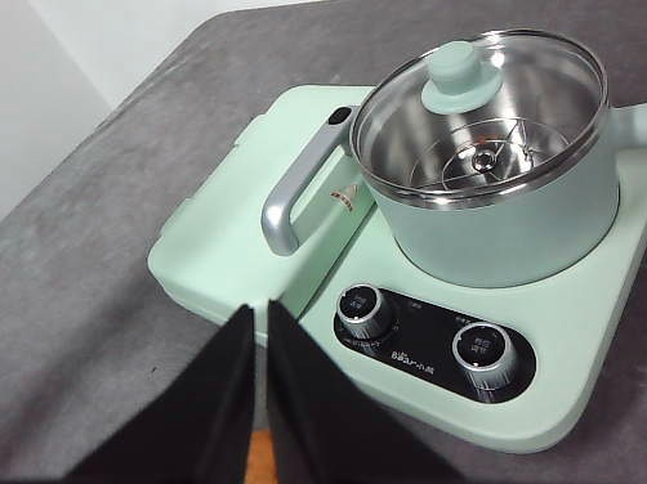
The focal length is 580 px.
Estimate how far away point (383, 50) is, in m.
0.761
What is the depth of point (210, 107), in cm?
87.8
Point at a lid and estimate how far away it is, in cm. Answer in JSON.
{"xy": [489, 115], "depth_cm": 35.2}
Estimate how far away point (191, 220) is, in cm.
54.1
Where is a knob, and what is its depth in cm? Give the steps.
Position in the image: (483, 349)
Endpoints: (461, 367), (511, 342)
Span in pixels = sqrt((511 - 461)^2 + (367 - 342)^2) = 56 px
Real span ≈ 3.1 cm
Depth = focal length * real span / span in pixels = 580 * 3.1 / 56 = 32.1 cm
